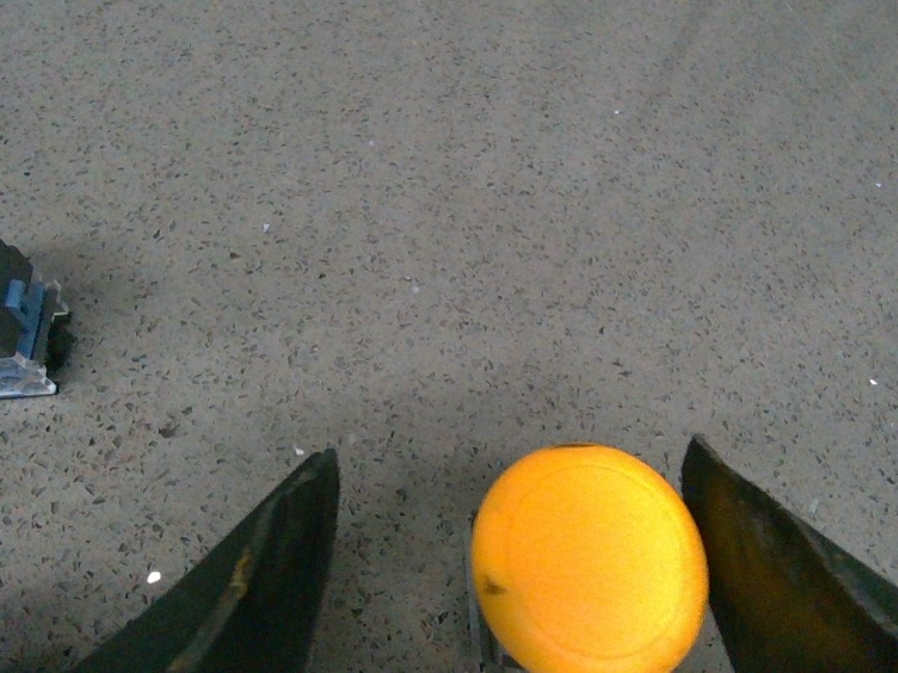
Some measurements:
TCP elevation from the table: 65 mm
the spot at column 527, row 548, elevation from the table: 80 mm
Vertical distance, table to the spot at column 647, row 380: 0 mm
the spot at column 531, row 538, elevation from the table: 80 mm
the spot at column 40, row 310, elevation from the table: 22 mm
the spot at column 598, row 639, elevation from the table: 81 mm
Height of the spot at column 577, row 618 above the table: 81 mm
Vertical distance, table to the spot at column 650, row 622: 81 mm
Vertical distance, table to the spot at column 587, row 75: 0 mm
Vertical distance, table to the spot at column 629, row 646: 81 mm
